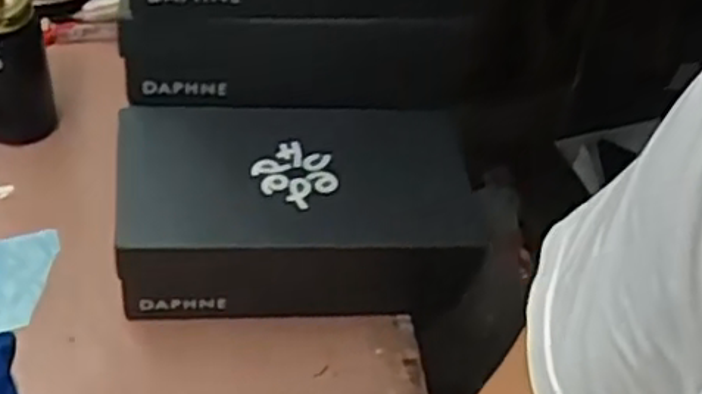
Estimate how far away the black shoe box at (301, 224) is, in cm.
80.1
